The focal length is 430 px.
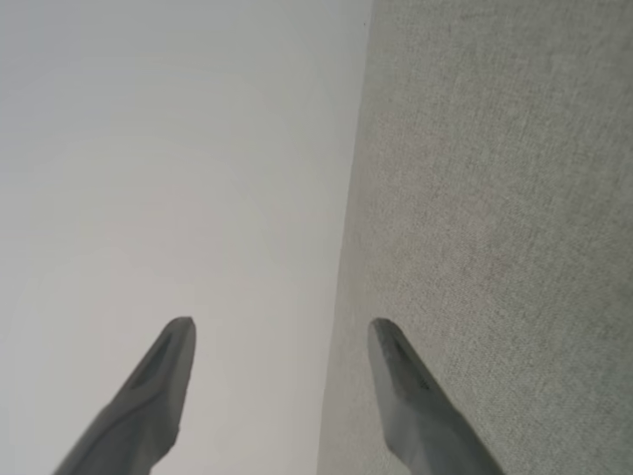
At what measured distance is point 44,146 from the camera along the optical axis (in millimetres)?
465

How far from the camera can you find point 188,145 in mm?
511

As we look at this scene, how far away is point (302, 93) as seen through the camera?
528mm

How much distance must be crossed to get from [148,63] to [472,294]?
0.433m

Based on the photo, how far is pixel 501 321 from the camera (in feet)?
0.574

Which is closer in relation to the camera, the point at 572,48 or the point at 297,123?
the point at 572,48

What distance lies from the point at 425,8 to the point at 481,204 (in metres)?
0.124

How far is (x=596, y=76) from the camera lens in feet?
0.435

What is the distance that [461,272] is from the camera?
20.0 centimetres

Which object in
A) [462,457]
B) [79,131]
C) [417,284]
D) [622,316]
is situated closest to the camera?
[462,457]

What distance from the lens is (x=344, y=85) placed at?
0.538 m

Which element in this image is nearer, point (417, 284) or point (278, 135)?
point (417, 284)

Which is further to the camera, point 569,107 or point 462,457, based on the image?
point 569,107

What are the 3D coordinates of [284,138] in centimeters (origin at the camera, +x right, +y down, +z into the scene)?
(-4.0, -12.2, 54.1)

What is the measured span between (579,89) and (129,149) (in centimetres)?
46.9

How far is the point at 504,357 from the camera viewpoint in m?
0.174

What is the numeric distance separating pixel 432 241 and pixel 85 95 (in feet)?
1.391

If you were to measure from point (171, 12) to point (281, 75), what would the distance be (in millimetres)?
138

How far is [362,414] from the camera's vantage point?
36.6cm

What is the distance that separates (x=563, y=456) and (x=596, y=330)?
4.6 centimetres

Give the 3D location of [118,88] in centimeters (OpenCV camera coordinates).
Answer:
(-22.1, -16.6, 46.8)

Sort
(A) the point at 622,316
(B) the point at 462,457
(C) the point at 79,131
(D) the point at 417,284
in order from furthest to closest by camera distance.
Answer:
(C) the point at 79,131, (D) the point at 417,284, (A) the point at 622,316, (B) the point at 462,457

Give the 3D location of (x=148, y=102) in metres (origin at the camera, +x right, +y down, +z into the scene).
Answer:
(-0.192, -0.154, 0.483)
